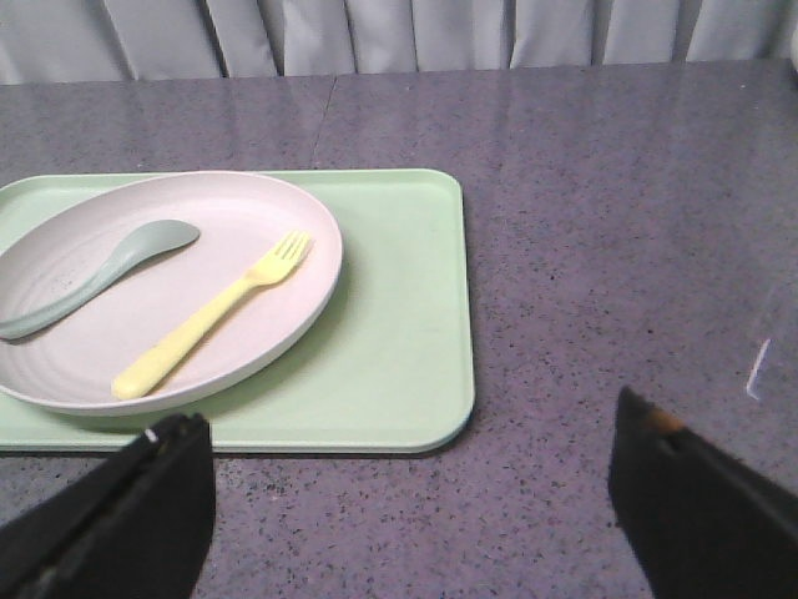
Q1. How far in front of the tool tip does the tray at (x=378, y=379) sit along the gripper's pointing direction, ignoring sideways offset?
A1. About 204 millimetres

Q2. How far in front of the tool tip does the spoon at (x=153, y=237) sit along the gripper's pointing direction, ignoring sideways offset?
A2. About 309 millimetres

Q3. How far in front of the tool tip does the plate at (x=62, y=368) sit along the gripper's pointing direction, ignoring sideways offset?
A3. About 218 millimetres

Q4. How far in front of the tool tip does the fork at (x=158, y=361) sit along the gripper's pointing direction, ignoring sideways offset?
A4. About 213 millimetres

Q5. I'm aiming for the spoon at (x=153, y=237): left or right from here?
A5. Left

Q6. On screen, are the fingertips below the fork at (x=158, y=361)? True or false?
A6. True

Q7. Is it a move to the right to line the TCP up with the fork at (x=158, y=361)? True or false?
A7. False

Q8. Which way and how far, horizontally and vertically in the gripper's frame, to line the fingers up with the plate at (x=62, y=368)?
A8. Left by 196 millimetres, then down by 100 millimetres

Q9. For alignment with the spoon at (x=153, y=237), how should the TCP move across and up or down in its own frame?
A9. Left by 171 millimetres, then down by 47 millimetres

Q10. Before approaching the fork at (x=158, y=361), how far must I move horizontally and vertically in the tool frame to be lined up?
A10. Left by 138 millimetres, then down by 92 millimetres

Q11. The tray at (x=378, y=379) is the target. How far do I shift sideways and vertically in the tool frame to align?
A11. Left by 14 millimetres, then down by 99 millimetres

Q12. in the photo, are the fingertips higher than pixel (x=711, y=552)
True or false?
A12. True

